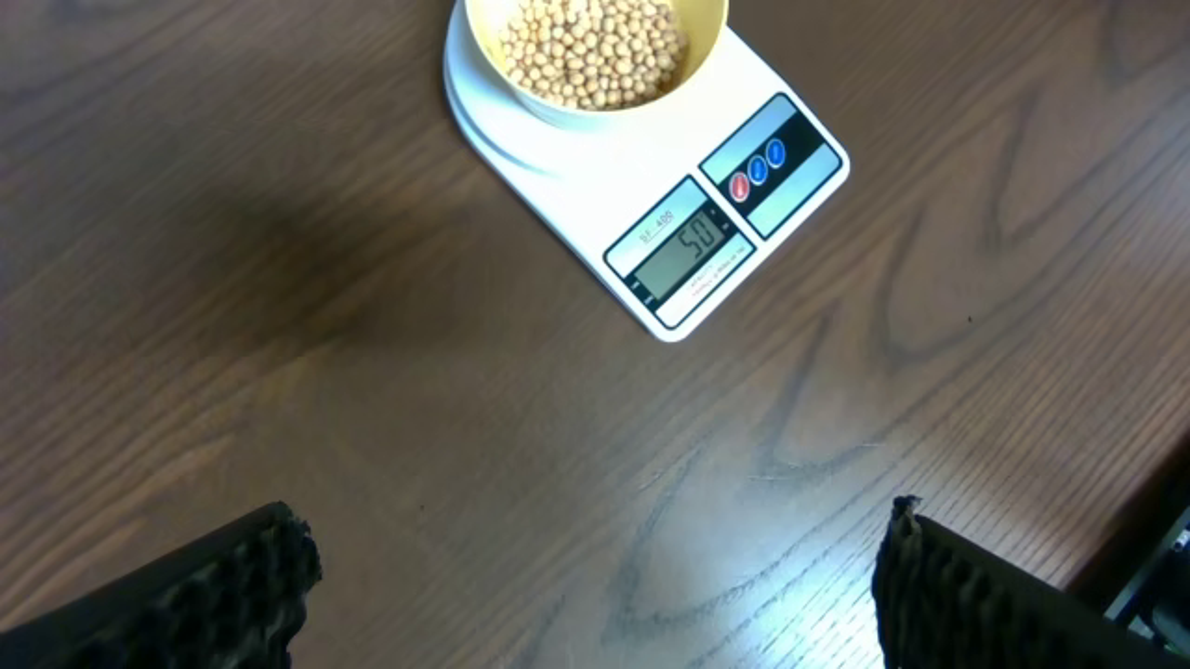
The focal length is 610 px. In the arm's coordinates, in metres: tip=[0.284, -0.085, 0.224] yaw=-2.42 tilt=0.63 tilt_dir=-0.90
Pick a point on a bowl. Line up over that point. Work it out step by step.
Bowl: at (592, 119)
Where the gripper would land: (579, 472)
Offset right in the image ~ 0.002 m
Offset up in the image ~ 0.162 m
Image right, in the arm's axes = (cos(yaw), sin(yaw)) = (cos(-2.42), sin(-2.42)) = (-0.751, -0.661)
Image up, in the arm's axes = (-sin(yaw), cos(yaw)) = (0.661, -0.751)
Move = offset right * image right + offset up * image up = 0.002 * (-0.751, -0.661) + 0.162 * (0.661, -0.751) = (0.106, -0.123) m
Goal = tip + move = (0.284, -0.085) + (0.106, -0.123) = (0.390, -0.208) m
Length of the move = sqrt(0.106**2 + (-0.123)**2) = 0.162 m
Already lined up (within 0.02 m)? 0.162 >= 0.02, so no
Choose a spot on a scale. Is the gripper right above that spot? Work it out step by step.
Scale: at (675, 197)
Where the gripper would land: (579, 472)
Offset right in the image ~ 0.049 m
Offset up in the image ~ 0.146 m
Image right, in the arm's axes = (cos(yaw), sin(yaw)) = (cos(-2.42), sin(-2.42)) = (-0.751, -0.661)
Image up, in the arm's axes = (-sin(yaw), cos(yaw)) = (0.661, -0.751)
Move = offset right * image right + offset up * image up = 0.049 * (-0.751, -0.661) + 0.146 * (0.661, -0.751) = (0.060, -0.142) m
Goal = tip + move = (0.284, -0.085) + (0.060, -0.142) = (0.344, -0.227) m
Length of the move = sqrt(0.060**2 + (-0.142)**2) = 0.154 m
Lined up (within 0.02 m)? 0.154 >= 0.02, so no
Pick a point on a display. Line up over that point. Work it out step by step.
Display: at (696, 240)
Where the gripper would land: (579, 472)
Offset right in the image ~ 0.061 m
Offset up in the image ~ 0.124 m
Image right, in the arm's axes = (cos(yaw), sin(yaw)) = (cos(-2.42), sin(-2.42)) = (-0.751, -0.661)
Image up, in the arm's axes = (-sin(yaw), cos(yaw)) = (0.661, -0.751)
Move = offset right * image right + offset up * image up = 0.061 * (-0.751, -0.661) + 0.124 * (0.661, -0.751) = (0.036, -0.133) m
Goal = tip + move = (0.284, -0.085) + (0.036, -0.133) = (0.320, -0.218) m
Length of the move = sqrt(0.036**2 + (-0.133)**2) = 0.138 m
Already lined up (within 0.02 m)? 0.138 >= 0.02, so no
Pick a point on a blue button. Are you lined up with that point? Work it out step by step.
Blue button: at (774, 151)
Where the gripper would land: (579, 472)
Offset right in the image ~ 0.105 m
Offset up in the image ~ 0.177 m
Image right, in the arm's axes = (cos(yaw), sin(yaw)) = (cos(-2.42), sin(-2.42)) = (-0.751, -0.661)
Image up, in the arm's axes = (-sin(yaw), cos(yaw)) = (0.661, -0.751)
Move = offset right * image right + offset up * image up = 0.105 * (-0.751, -0.661) + 0.177 * (0.661, -0.751) = (0.038, -0.202) m
Goal = tip + move = (0.284, -0.085) + (0.038, -0.202) = (0.322, -0.287) m
Length of the move = sqrt(0.038**2 + (-0.202)**2) = 0.206 m
Lined up (within 0.02 m)? 0.206 >= 0.02, so no
